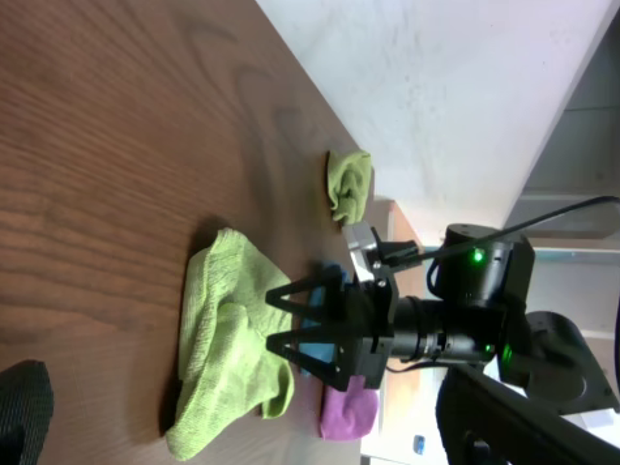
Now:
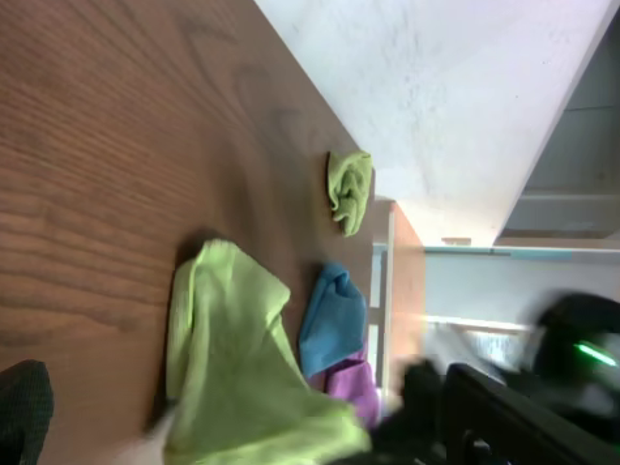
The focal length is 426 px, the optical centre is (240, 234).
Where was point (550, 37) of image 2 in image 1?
[550, 36]
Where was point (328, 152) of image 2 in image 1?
[327, 151]
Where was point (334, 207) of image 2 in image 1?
[334, 206]
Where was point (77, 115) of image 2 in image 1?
[77, 113]
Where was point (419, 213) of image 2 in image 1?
[418, 213]
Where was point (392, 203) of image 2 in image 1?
[391, 202]
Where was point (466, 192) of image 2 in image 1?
[466, 192]
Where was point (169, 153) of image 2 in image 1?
[168, 151]
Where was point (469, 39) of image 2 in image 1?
[469, 39]
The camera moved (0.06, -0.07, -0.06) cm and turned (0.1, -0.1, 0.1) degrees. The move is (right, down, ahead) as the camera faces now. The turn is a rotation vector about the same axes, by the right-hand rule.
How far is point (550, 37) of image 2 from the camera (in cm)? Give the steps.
Same point in image 1: (550, 36)
Lens distortion: small
With the camera's turn undone = (550, 36) rotated by (-0.1, 0.1, -0.1) degrees = (551, 36)
Shift in x = 551 - 550 = 1 px, too small to triangulate
Estimated depth ≈ 53.6 cm
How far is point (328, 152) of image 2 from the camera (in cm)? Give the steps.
Same point in image 1: (327, 151)
Lens distortion: small
With the camera's turn undone = (327, 151) rotated by (-0.1, 0.1, -0.1) degrees = (328, 152)
Shift in x = 328 - 328 = 0 px, too small to triangulate
Estimated depth ≈ 74.4 cm
